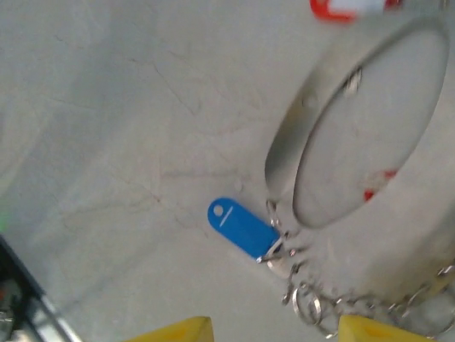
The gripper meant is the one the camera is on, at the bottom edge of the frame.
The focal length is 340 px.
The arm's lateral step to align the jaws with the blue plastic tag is 1.8 cm to the left.
